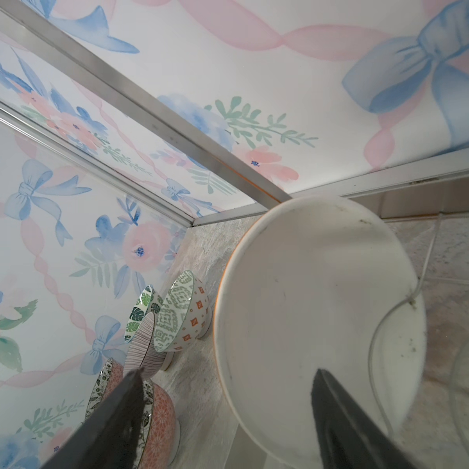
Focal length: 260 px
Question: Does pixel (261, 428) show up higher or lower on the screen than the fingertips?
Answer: In the picture, pixel (261, 428) appears lower than the fingertips.

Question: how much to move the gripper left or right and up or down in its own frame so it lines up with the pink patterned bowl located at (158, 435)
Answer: The gripper should go 8cm to the left and 24cm down.

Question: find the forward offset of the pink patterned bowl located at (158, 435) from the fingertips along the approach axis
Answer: Looks like 11cm.

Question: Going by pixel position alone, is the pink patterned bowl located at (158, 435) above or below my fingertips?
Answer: The pink patterned bowl located at (158, 435) appears below the fingertips in the image.

